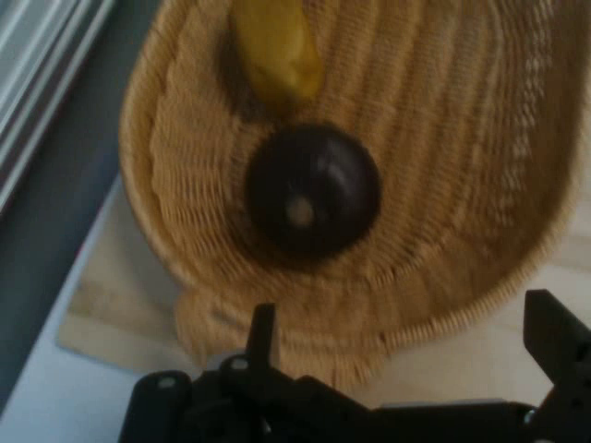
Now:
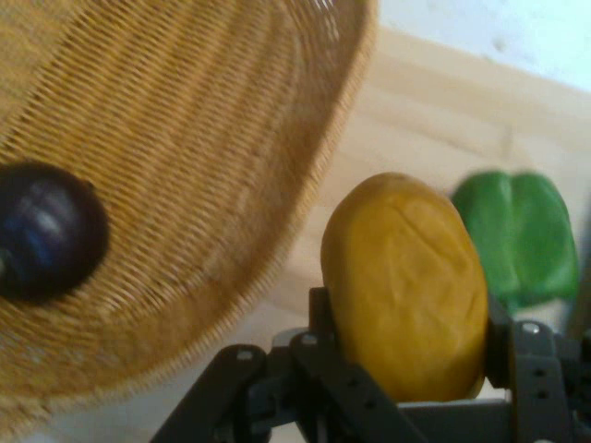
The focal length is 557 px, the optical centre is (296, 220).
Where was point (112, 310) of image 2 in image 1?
[374, 271]
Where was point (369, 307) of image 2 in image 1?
out of view
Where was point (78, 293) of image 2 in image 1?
[334, 257]
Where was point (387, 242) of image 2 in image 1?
out of view
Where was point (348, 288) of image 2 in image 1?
out of view
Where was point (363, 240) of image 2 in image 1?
out of view
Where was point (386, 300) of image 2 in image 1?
out of view
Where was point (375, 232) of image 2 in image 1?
out of view
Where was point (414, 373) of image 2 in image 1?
out of view
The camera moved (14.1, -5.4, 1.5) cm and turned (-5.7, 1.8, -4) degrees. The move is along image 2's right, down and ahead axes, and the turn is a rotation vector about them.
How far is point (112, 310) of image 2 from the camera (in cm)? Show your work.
In image 1: (374, 271)
Lens distortion: small
With the camera's turn undone = (374, 271) rotated by (5.7, -1.8, 4) degrees = (354, 220)
Parallax in x = 354 - 112 = 242 px
Pixels from centre = 354 - 296 = 58 px
Depth = (focal length * move right - pixels from centre * move ahead) / parallax = (557 * 14.1 - 58 * 1.5) / 242 = (7853.7 - 87) / 242 = 7766.7 / 242 = 32.1 cm
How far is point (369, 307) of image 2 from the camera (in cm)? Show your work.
In image 1: out of view, so can't triangulate
Estimated depth ≈ 14.5 cm
